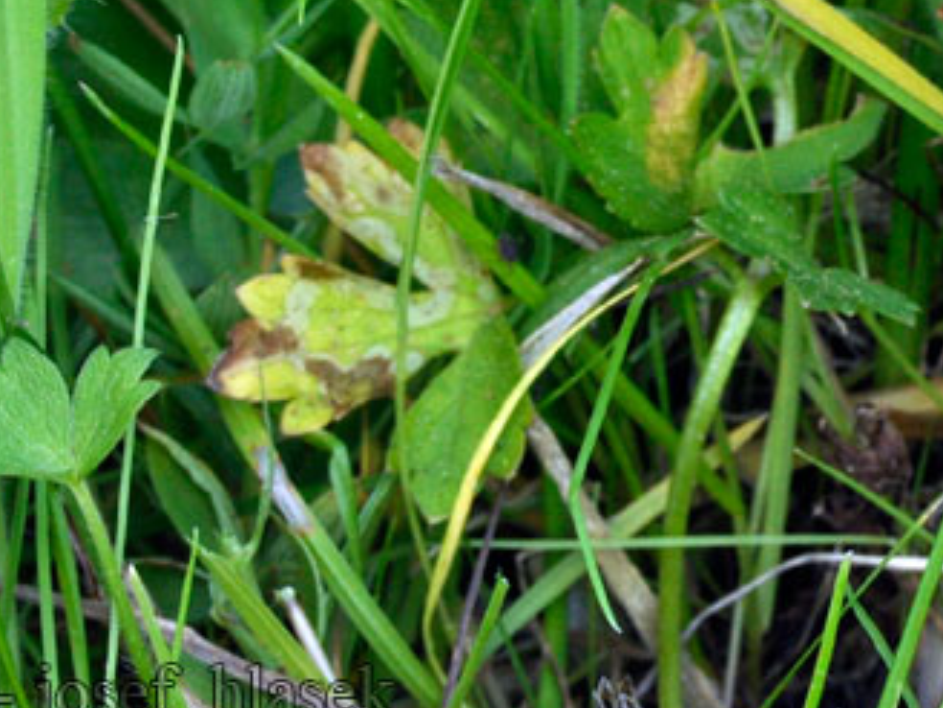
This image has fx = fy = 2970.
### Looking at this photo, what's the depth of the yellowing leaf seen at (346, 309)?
24.3 centimetres

